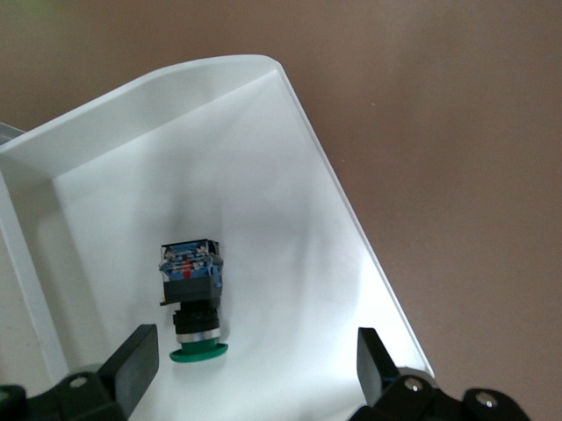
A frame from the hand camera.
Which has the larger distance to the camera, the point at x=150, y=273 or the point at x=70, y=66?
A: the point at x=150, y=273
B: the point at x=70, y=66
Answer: B
